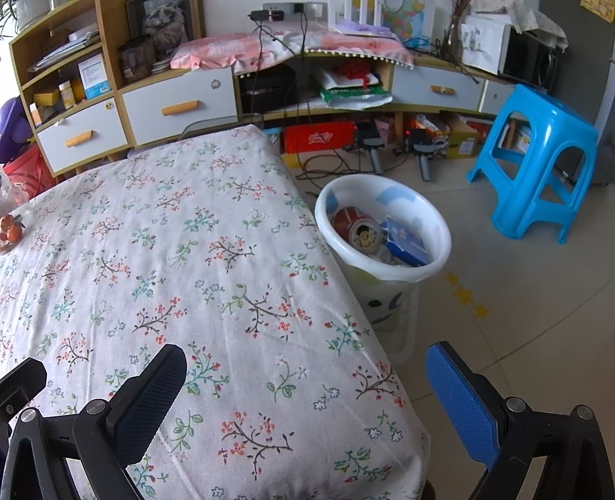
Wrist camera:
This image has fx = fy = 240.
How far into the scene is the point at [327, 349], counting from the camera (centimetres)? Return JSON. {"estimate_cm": 22.9}
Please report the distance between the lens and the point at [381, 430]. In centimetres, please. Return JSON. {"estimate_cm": 17.4}
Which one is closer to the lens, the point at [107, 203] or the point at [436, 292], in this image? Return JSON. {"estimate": "point at [107, 203]"}
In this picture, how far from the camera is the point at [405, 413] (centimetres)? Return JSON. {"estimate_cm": 18.5}
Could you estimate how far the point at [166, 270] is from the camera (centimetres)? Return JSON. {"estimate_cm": 27.8}
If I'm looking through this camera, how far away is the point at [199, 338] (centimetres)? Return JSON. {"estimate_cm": 23.6}
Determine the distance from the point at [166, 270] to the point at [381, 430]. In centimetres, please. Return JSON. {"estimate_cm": 27.5}
